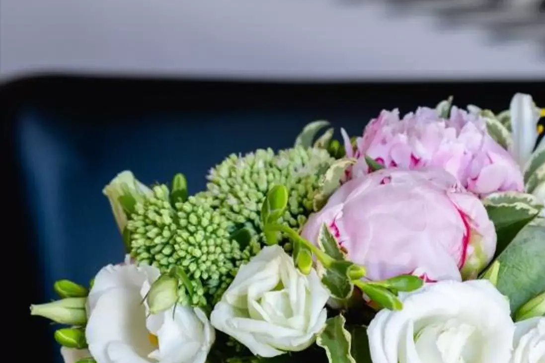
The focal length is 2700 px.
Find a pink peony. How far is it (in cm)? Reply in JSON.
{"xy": [407, 225], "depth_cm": 100.8}
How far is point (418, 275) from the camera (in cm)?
100.5
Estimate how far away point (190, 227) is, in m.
1.034
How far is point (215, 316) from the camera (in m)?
1.013
